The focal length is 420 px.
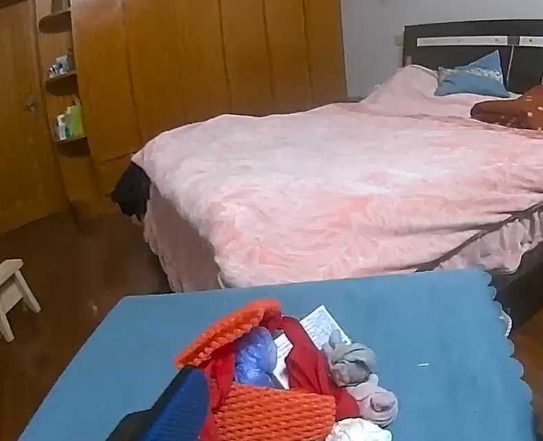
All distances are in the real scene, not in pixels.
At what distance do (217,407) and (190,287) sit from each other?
910mm

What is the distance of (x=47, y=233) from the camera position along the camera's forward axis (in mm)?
2925

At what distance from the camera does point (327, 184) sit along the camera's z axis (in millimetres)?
930

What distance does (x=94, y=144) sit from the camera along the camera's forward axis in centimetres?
293.4

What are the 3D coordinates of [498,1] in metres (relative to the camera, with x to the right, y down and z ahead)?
(1.301, -1.401, 2.066)

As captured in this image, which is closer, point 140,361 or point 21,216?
point 140,361

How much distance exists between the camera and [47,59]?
2777mm

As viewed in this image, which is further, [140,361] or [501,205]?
[501,205]

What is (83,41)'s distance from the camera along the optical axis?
2651mm

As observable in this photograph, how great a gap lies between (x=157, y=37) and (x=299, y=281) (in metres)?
2.782

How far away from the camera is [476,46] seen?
2.269 m

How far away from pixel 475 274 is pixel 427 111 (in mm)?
1625

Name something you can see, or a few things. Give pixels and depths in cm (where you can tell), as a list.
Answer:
- small wooden stool (5, 296)
- red cloth (310, 368): 39.1 cm
- crumpled blue plastic bag (255, 358): 39.4 cm
- pink cover (379, 183): 95.1 cm
- paper slip (324, 324): 46.2 cm
- orange woven basket (269, 423): 34.0 cm

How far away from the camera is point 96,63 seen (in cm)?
275.2

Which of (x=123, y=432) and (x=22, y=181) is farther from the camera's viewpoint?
(x=22, y=181)

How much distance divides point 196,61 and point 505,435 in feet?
10.600

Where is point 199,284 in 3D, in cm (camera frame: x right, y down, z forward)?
(-20.2, 17.1, 113.8)

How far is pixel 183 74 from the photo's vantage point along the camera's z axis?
120.77 inches
